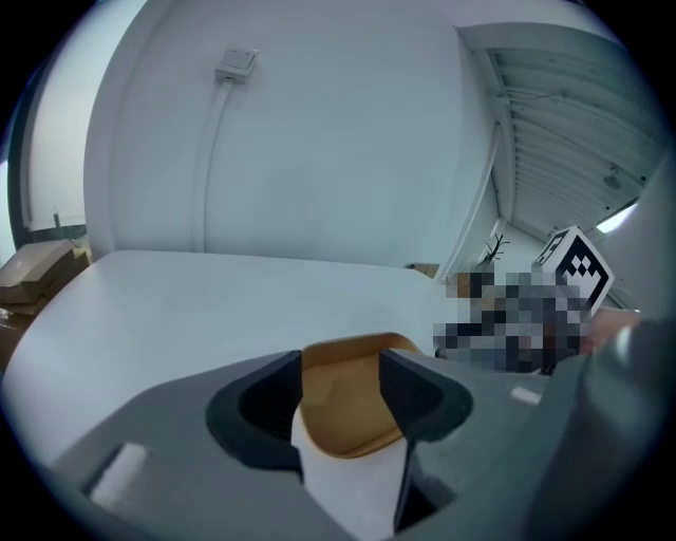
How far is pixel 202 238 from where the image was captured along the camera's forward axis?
13.61 inches

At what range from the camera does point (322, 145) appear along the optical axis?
0.39m

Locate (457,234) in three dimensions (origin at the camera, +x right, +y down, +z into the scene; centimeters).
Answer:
(114.3, -37.6, 132.7)

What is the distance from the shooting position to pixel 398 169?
578 millimetres

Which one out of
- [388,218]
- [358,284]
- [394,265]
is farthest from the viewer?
[394,265]

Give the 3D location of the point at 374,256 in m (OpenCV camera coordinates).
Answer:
(0.164, -0.079, 0.762)

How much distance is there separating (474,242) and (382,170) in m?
2.83

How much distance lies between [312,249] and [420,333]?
0.43 meters

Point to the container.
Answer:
[342,412]

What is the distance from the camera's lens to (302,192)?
1.455 ft

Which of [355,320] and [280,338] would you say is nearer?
[280,338]

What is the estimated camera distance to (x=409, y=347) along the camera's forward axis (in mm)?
202

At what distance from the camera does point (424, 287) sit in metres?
0.57

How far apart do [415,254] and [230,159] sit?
105.0 centimetres

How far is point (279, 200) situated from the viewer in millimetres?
418

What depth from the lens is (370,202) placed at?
59.0 centimetres

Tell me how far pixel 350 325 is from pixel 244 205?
0.41 m

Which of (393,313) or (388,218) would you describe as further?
(388,218)
